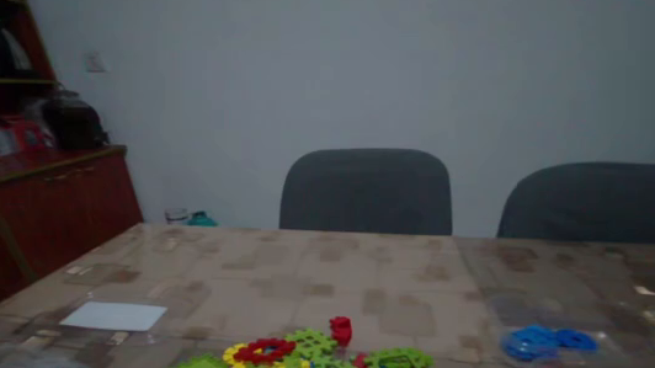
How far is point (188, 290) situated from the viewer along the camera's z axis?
512mm

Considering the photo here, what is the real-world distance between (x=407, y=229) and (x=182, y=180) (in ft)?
3.857

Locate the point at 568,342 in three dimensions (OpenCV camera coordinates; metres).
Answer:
(0.266, 0.229, 0.396)

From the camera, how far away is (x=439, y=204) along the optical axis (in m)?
0.956

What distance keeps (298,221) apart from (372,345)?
22.50 inches

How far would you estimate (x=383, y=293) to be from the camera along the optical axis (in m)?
0.513

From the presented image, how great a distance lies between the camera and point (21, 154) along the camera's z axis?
4.995 ft

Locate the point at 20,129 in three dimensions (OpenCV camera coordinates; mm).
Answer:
(-1256, -286, 1642)

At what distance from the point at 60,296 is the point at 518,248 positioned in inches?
29.09

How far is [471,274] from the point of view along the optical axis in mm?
579

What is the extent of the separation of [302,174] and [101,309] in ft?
2.016

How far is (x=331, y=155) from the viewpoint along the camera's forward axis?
977 mm

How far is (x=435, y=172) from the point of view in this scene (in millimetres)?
972

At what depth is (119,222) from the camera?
1.785 meters

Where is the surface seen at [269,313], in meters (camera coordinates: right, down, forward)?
(-0.073, 0.217, 0.456)

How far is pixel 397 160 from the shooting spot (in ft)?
3.220

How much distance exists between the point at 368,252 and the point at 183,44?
1.398 metres

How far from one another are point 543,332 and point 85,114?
186.9 cm
